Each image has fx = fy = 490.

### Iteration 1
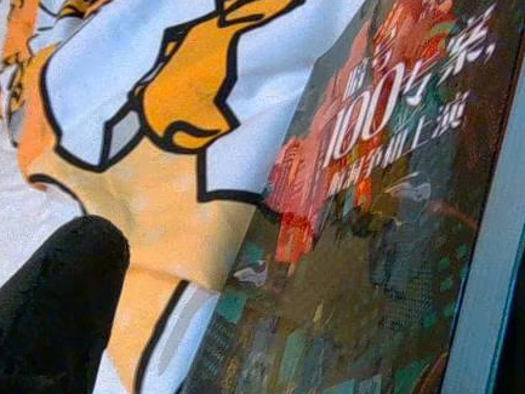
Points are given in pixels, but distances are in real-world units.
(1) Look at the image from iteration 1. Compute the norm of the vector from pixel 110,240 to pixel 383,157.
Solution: Best guess: 6.5 centimeters.
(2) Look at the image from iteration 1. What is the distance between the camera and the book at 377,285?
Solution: Approximately 9.6 centimeters.

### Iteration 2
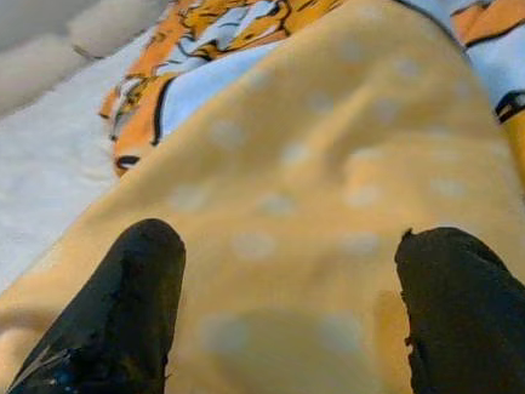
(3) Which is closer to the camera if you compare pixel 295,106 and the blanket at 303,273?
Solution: the blanket at 303,273
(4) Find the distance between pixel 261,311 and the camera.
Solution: It's about 12.2 centimeters away.
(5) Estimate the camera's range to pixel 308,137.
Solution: 19.1 centimeters or so.
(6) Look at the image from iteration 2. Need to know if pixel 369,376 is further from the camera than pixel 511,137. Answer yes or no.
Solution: no
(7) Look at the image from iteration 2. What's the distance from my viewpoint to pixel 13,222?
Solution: Approximately 54.4 centimeters.
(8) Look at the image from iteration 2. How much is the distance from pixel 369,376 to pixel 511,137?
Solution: Around 13.5 centimeters, point to point.
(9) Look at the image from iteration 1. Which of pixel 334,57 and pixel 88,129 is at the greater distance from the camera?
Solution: Farther: pixel 88,129
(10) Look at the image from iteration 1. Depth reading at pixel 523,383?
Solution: Estimated at 7.7 centimeters.
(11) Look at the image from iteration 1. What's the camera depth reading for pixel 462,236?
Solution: About 7.8 centimeters from the camera.
